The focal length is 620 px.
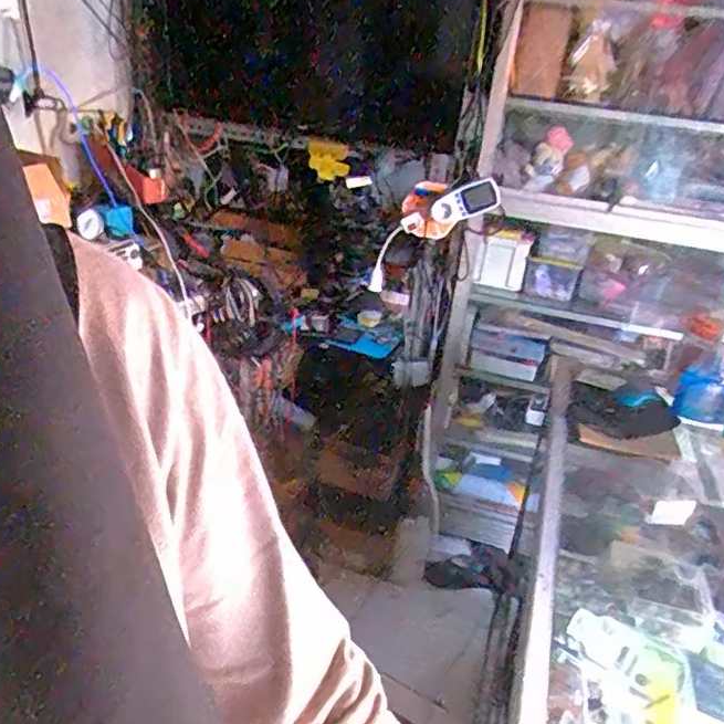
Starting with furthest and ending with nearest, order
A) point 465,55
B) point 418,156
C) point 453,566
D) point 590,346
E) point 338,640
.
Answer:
point 453,566 → point 590,346 → point 418,156 → point 465,55 → point 338,640

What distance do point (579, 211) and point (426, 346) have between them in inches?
21.17

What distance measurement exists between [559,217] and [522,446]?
69.4 cm

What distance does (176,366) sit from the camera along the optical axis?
0.791ft

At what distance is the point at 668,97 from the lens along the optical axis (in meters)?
1.517

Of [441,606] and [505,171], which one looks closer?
[441,606]

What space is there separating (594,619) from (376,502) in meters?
1.039

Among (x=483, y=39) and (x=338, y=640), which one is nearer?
(x=338, y=640)

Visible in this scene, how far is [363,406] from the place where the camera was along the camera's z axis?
6.067ft

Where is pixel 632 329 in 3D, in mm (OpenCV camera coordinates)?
(731, -87, 1680)

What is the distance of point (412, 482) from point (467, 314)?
1.759 feet

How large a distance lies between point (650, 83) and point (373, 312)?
924 millimetres

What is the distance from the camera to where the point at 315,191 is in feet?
5.591

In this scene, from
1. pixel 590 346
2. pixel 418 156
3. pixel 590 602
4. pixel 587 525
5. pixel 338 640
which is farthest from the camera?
pixel 590 346

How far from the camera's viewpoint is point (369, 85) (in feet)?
5.263

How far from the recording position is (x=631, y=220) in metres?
1.586

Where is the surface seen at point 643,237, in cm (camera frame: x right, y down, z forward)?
(71.8, -31.8, 158.5)

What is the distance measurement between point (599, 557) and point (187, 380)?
93.9 cm

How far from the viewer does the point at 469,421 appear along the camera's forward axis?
7.001 ft

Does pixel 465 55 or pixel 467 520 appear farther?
pixel 467 520

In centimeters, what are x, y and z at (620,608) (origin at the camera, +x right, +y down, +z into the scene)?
(36.9, 35.2, 88.9)

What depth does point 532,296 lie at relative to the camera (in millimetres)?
1860

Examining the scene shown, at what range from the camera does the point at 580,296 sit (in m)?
1.916
